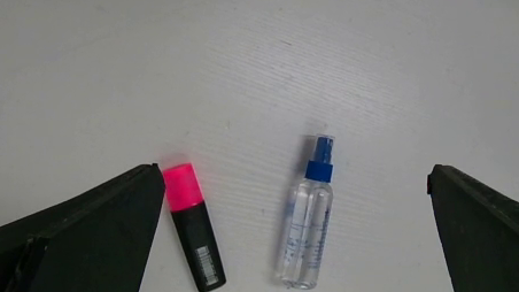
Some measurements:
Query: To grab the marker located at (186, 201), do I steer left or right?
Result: Left
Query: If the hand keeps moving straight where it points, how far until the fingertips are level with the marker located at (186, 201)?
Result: 9.4 cm
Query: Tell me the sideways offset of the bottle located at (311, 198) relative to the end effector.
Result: Right by 0.5 cm
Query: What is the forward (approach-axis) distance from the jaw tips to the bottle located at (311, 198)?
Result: 11.3 cm
